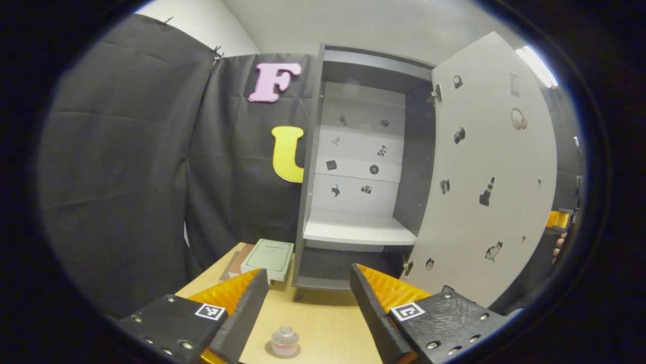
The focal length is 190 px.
What depth does the camera see the pale green book at pixel (267, 257) at? No need to be exact.
Answer: 73 centimeters
Could you figure out which of the spot at pixel (371, 308) and the spot at pixel (224, 56) is farther away?
Answer: the spot at pixel (224, 56)
For this image, determine the depth of the spot at pixel (302, 200). No need to be exact.
Answer: 50 centimeters
Distance to the spot at pixel (205, 276) exceeds distance to the spot at pixel (436, 130) by how much? No need to be exact.
Answer: 13 centimeters
Estimate the camera's range to the spot at pixel (278, 198). No need to be exact.
Answer: 99 centimeters
What distance separates the pale green book at pixel (267, 257) from the spot at pixel (371, 308)? No need to be exact.
Answer: 76 centimeters
The spot at pixel (402, 165) — depth? No need to be exact.
Answer: 78 centimeters
how far is it the spot at pixel (302, 200) to the spot at pixel (224, 56)
No need to be exact.
Answer: 163 centimeters
